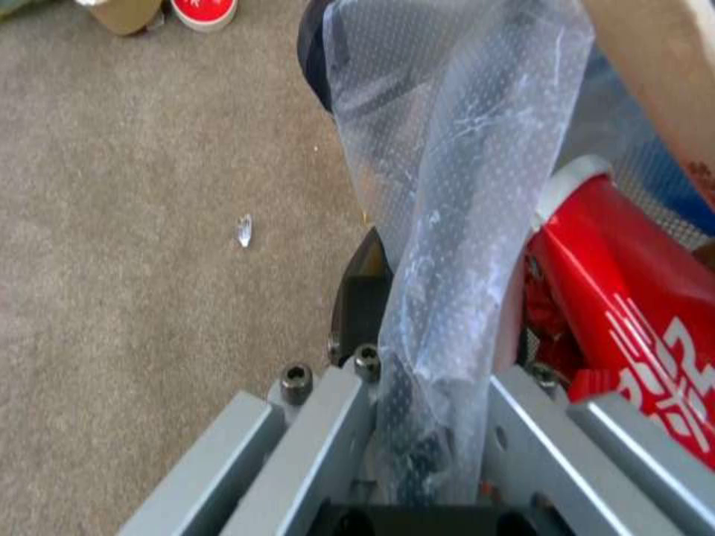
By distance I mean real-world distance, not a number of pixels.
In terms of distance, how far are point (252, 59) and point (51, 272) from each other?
0.382m

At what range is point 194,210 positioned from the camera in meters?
0.502

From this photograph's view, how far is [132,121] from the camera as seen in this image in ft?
1.799

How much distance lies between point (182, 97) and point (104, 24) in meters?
0.167

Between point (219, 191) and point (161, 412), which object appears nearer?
point (161, 412)

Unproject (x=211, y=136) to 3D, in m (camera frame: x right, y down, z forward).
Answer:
(-0.221, -0.154, 0.552)

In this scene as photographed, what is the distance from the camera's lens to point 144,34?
0.617m

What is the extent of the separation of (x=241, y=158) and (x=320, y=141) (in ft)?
0.398

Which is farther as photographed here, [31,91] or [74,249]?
[31,91]

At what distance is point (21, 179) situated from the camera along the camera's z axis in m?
0.494

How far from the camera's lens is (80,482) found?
37.4cm

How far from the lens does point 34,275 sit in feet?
1.470

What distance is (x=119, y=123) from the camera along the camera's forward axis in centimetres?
54.5

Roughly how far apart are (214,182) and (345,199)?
19.0cm

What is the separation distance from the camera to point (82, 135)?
53.1cm

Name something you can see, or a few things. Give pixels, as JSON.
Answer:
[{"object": "red cup", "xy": [634, 298]}]

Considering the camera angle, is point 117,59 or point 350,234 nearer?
point 350,234

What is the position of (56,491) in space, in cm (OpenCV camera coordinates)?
(-30.8, 17.0, 36.9)
